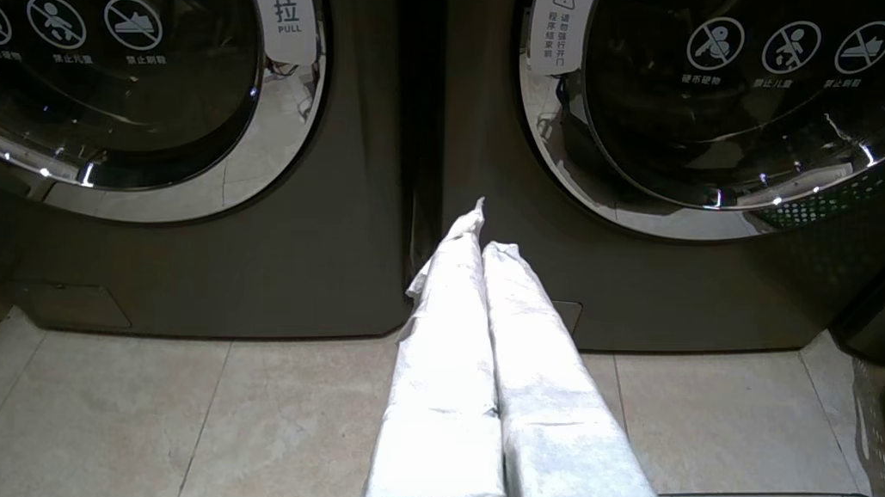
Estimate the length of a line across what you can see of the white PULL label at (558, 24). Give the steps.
Physical size ≈ 5.3 cm
Endpoints: (532, 19), (584, 29)
Size in pixels = sqrt((584 - 532)^2 + (29 - 19)^2) = 53 px
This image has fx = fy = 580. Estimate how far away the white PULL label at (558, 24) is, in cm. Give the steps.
Distance from the camera = focal length * physical size / size in pixels = 580 * 5.3 / 53 = 58.0 cm
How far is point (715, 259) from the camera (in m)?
0.806
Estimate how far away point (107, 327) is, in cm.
96.9
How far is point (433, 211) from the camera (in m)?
0.830
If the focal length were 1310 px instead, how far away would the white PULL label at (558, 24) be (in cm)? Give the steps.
Distance from the camera = focal length * physical size / size in pixels = 1310 * 5.3 / 53 = 131.0 cm
